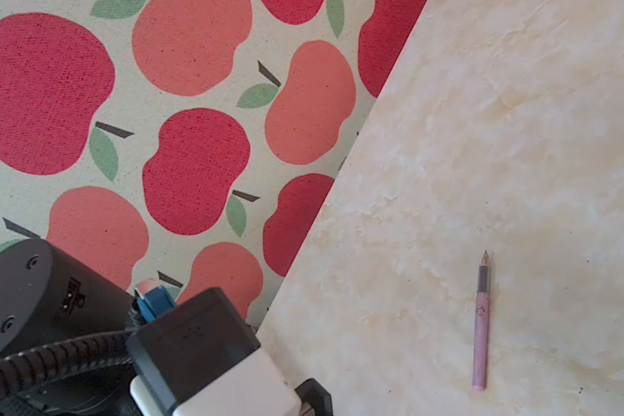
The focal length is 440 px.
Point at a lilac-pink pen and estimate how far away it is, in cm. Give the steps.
Pixel: (481, 288)
Endpoints: (478, 389), (484, 252)
Apparent span = √((484 - 478)² + (389 - 252)²) = 137 px
Real span ≈ 12.3 cm
Distance from the camera = focal length · real span / apparent span = 440 · 12.3 / 137 = 39.5 cm
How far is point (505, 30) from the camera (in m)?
0.531
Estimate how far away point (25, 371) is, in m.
0.122
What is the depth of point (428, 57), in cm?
63.5
